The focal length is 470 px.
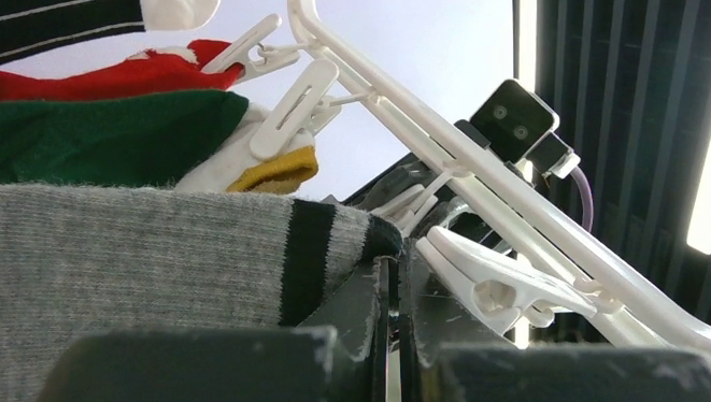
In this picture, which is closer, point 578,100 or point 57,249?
point 57,249

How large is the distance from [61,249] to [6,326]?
0.02 metres

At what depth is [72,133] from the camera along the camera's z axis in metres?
0.20

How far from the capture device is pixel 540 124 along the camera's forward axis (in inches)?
10.97

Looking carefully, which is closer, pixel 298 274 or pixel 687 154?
pixel 298 274

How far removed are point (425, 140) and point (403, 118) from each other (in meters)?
0.02

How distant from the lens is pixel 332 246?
0.12 m

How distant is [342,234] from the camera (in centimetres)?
12.1

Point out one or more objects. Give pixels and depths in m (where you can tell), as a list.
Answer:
- red sock (94, 82)
- free white clip (501, 274)
- green sock (71, 135): 0.205 m

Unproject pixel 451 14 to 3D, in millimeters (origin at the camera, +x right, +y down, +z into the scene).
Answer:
(171, -334, 806)

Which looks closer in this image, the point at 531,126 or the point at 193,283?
the point at 193,283

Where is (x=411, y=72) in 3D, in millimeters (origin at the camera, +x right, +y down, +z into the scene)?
(101, -230, 818)

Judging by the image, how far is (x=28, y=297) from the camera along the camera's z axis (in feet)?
0.39

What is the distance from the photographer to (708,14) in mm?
1608

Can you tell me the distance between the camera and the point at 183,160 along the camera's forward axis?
0.730 feet

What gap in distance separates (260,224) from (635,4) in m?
2.28

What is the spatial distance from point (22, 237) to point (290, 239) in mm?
64

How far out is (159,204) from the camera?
4.75 inches
